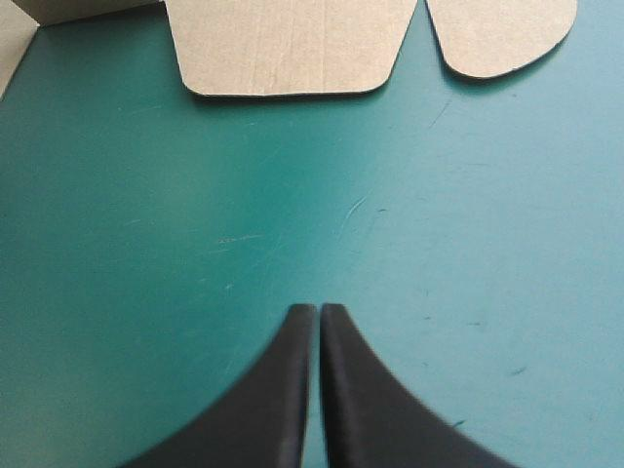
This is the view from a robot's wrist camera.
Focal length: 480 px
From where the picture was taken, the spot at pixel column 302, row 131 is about 27 centimeters away.
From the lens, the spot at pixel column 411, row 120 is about 26 centimeters away.
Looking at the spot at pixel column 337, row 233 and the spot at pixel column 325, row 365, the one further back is the spot at pixel column 337, row 233.
